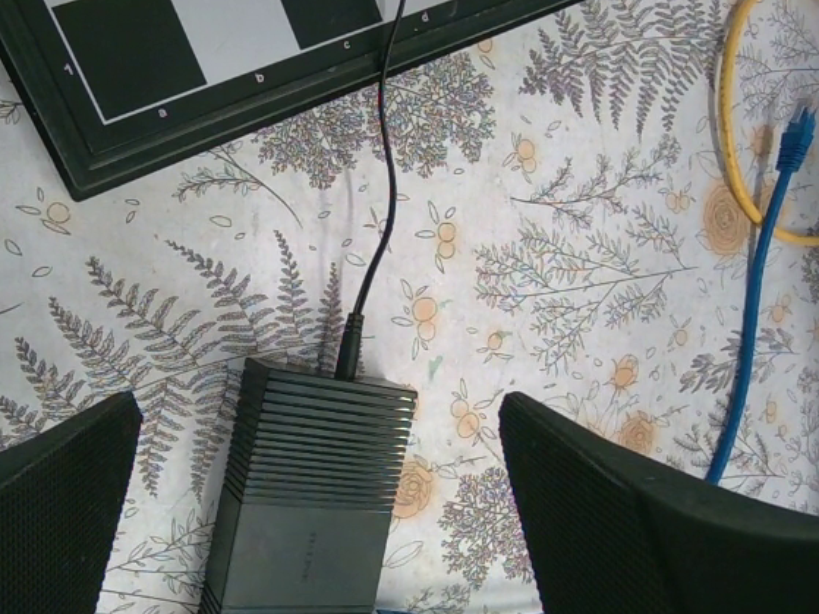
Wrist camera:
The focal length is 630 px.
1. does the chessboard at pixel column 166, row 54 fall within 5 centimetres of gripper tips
no
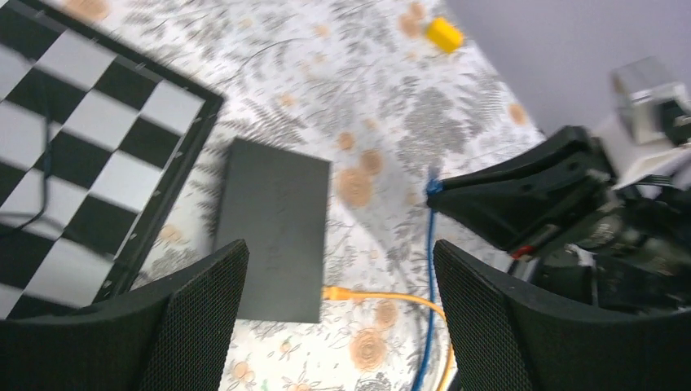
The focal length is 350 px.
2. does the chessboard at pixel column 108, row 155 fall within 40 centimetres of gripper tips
yes
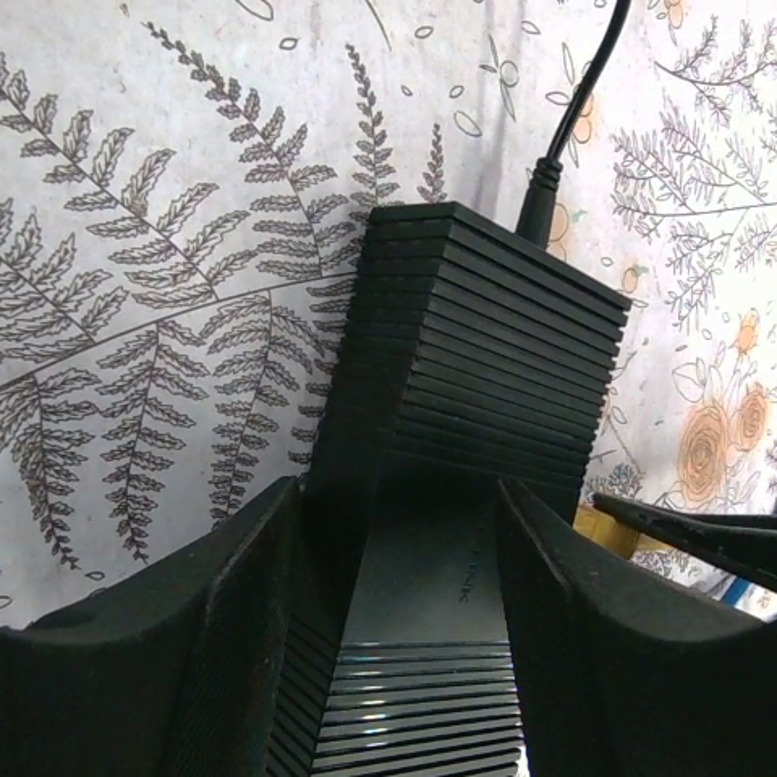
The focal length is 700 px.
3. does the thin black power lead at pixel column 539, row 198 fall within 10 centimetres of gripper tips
yes
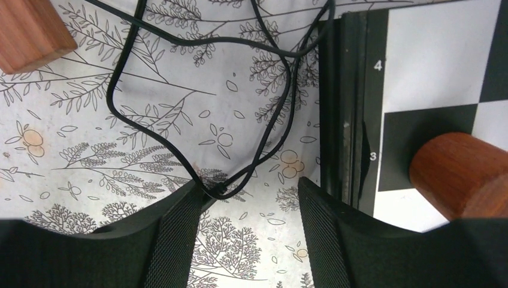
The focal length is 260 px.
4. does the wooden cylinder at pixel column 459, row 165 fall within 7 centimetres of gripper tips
no
